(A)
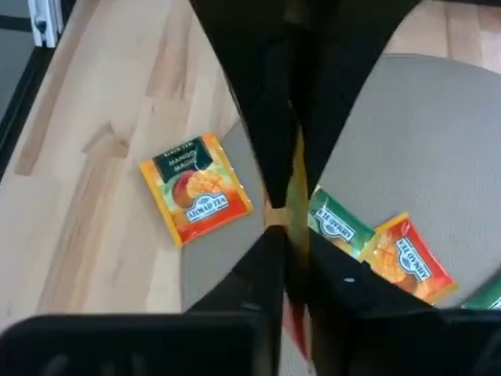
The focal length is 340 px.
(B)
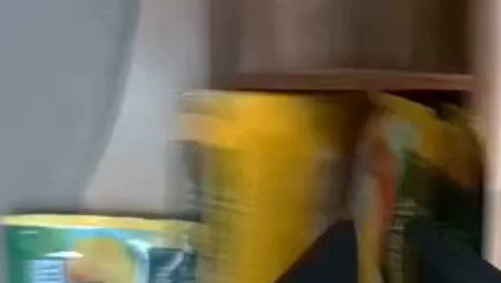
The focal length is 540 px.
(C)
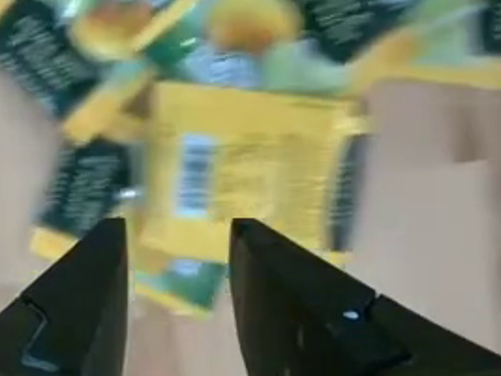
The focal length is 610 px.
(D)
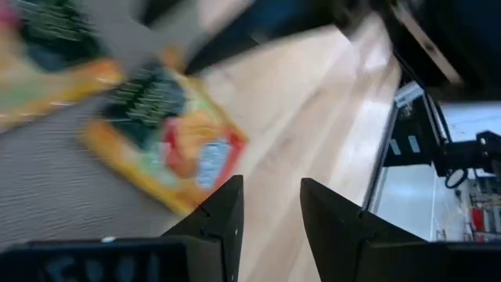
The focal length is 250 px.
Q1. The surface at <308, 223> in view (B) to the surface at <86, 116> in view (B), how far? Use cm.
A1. Roughly 9 cm

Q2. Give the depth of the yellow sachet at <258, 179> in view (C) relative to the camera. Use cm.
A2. Roughly 22 cm

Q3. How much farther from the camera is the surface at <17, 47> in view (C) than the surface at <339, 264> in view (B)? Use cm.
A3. 12 cm

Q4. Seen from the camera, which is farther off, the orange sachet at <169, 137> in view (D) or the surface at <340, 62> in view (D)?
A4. The surface at <340, 62> in view (D)

